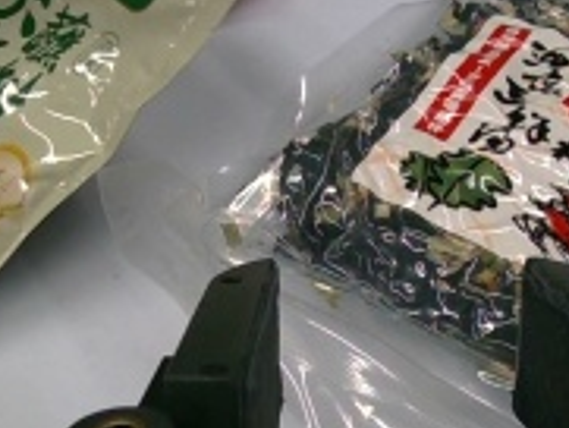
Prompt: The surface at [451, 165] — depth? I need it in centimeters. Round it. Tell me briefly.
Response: I'd estimate 23 centimeters.

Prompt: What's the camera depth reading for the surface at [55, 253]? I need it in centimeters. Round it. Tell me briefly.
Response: Looks like 23 centimeters.

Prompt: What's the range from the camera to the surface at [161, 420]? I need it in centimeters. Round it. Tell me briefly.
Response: 7 centimeters, roughly.

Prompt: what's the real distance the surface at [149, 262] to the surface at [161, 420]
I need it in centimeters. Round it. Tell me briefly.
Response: Just about 16 centimeters.

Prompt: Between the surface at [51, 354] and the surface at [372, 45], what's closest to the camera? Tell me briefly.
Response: The surface at [51, 354] sits closer.

